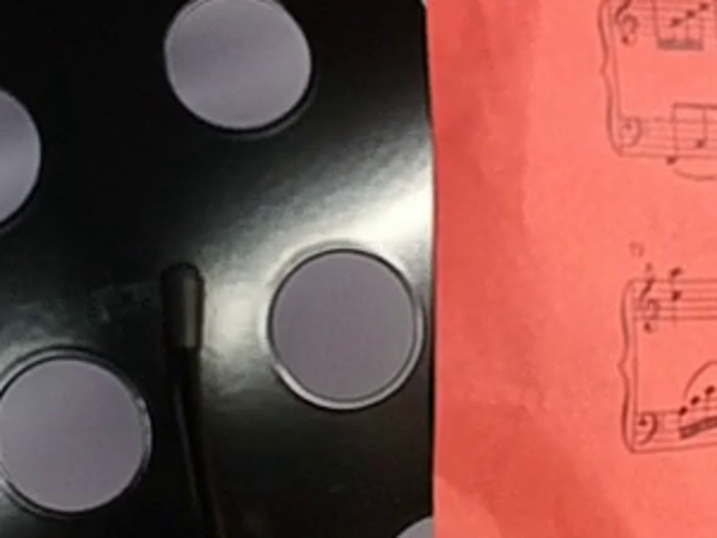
So which is further, the surface at column 115, row 139 or the surface at column 658, row 209?
Answer:
The surface at column 658, row 209 is the more distant one.
In the actual world, the surface at column 311, row 285 is how far from the surface at column 687, row 22?
Answer:
Looks like 8.5 cm.
Roughly how far is the surface at column 113, row 273 from the surface at column 115, row 139 in the actual scene?
Answer:
Roughly 1.9 cm.
The surface at column 113, row 273: more than 4 cm from the lens or not?
Answer:
Yes.
how far the surface at column 15, row 529 from the surface at column 448, row 237
Answer:
Close to 7.7 cm.
